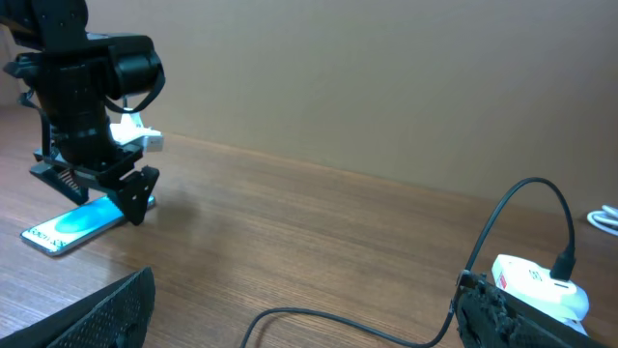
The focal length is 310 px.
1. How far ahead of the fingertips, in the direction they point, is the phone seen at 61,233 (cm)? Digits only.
23.5
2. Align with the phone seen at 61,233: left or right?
left
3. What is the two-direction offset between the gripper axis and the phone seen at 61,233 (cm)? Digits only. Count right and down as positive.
[-29.6, 14.9]
